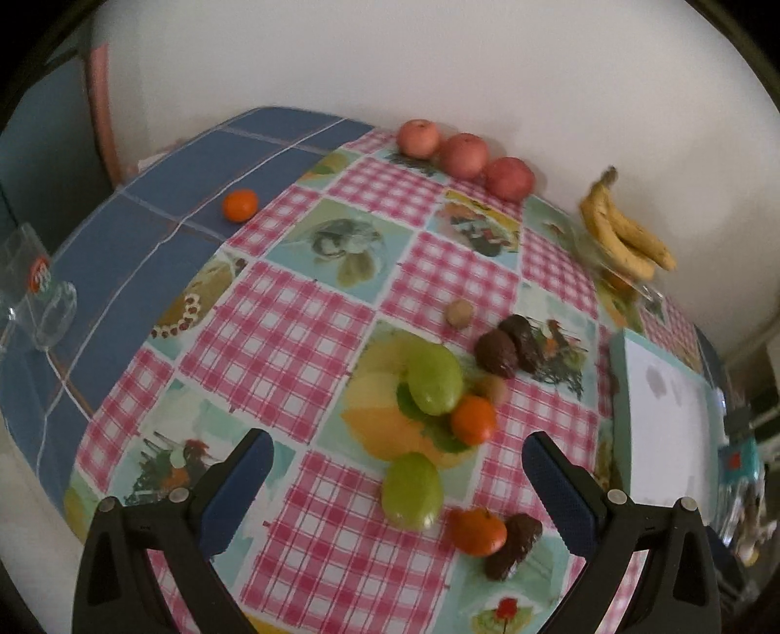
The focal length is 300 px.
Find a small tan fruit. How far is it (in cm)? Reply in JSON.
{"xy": [459, 313], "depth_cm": 25.1}
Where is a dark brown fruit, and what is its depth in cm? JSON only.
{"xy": [515, 546], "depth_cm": 15.9}
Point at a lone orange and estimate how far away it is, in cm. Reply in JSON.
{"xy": [240, 205], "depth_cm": 25.7}
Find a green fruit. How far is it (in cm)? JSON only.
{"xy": [412, 490], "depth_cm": 16.1}
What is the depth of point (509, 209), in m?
0.399
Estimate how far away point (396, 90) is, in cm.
39.1
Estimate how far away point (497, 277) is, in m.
0.309
